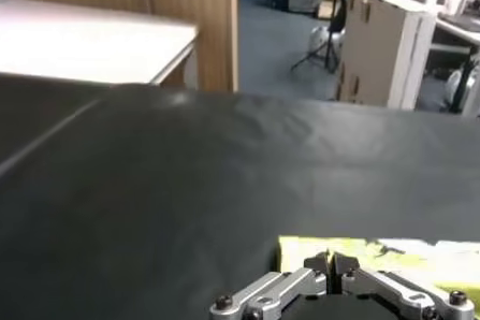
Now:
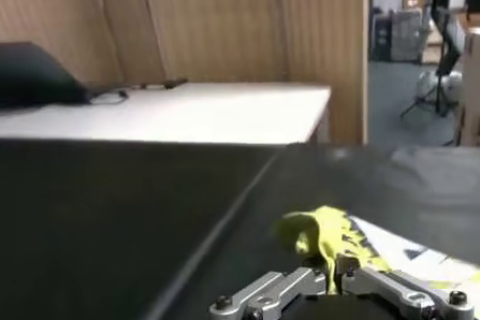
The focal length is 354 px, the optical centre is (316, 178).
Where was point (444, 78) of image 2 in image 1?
[334, 35]
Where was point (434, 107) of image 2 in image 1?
[324, 63]
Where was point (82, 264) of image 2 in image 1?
out of view
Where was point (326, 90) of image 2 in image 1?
[192, 29]
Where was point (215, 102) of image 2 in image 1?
[42, 26]
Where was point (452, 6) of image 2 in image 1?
out of view
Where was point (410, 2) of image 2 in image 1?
out of view
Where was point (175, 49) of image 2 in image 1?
out of view
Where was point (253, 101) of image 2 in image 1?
[97, 31]
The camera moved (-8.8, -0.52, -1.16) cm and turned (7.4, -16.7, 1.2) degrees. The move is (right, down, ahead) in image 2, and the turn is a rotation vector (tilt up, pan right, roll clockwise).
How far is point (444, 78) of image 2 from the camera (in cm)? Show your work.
Match in image 1: (334, 35)
Lens distortion: small
With the camera's turn undone = (334, 35) rotated by (-7.4, 16.7, -1.2) degrees = (436, 78)
Shift in x = 436 - 444 = -8 px, too small to triangulate
Depth by eye ~ 369.1 cm
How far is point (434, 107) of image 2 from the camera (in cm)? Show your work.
Match in image 1: (324, 63)
Lens distortion: small
With the camera's turn undone = (324, 63) rotated by (-7.4, 16.7, -1.2) degrees = (427, 106)
Shift in x = 427 - 434 = -7 px, too small to triangulate
Depth by eye ~ 366.9 cm
